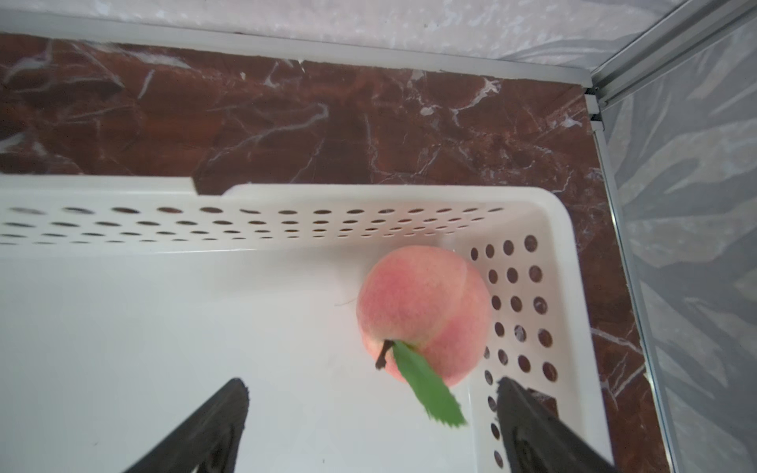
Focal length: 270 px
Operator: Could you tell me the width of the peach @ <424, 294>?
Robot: Best guess: 6.5 cm.
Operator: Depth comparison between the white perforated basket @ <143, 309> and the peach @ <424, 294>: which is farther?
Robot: My answer is the white perforated basket.
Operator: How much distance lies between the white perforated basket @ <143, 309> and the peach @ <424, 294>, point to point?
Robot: The distance is about 15.6 cm.
